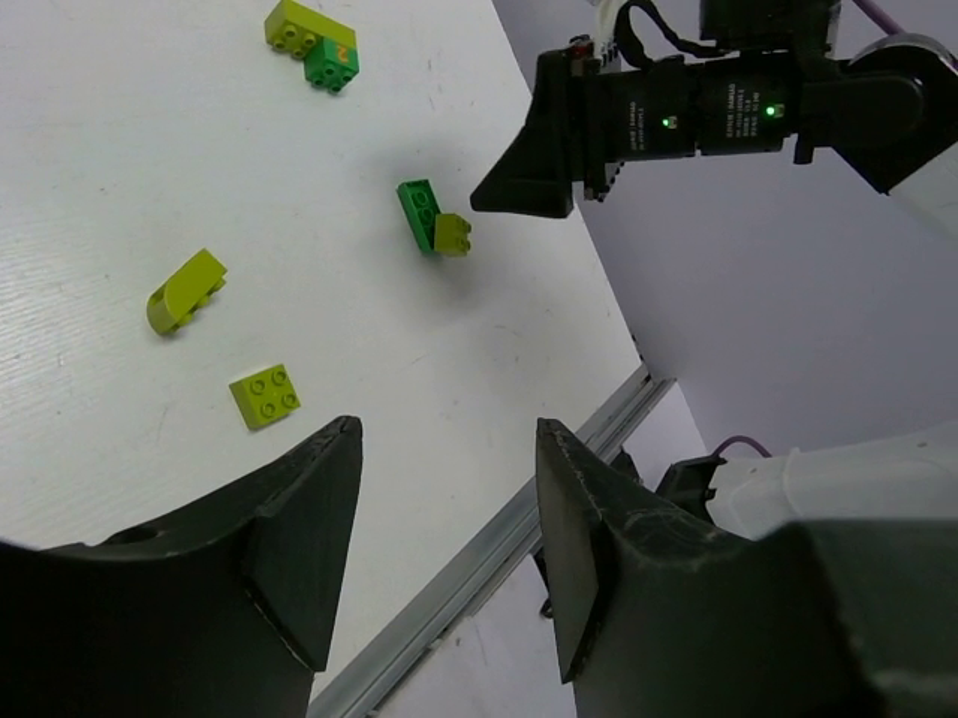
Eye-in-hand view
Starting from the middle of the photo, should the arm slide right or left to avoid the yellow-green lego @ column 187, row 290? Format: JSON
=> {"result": "right"}
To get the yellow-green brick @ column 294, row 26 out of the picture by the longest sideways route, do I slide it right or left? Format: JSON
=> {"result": "right"}
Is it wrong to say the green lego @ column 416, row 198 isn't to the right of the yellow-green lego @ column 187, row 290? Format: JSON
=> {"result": "yes"}
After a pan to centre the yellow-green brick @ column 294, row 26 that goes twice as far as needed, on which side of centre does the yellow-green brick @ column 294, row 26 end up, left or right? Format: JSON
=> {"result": "right"}
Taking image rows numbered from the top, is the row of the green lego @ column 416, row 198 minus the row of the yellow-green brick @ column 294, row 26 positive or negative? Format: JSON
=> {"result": "positive"}
